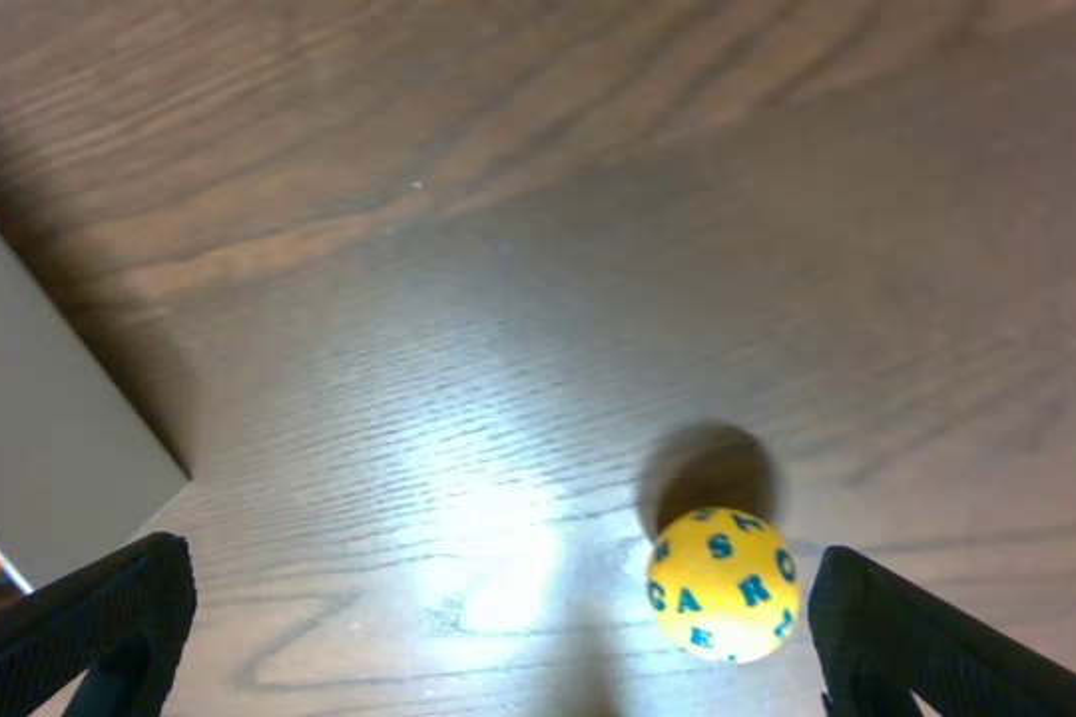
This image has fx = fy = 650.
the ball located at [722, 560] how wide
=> Approximately 6.2 centimetres
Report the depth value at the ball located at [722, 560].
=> Approximately 27.1 centimetres
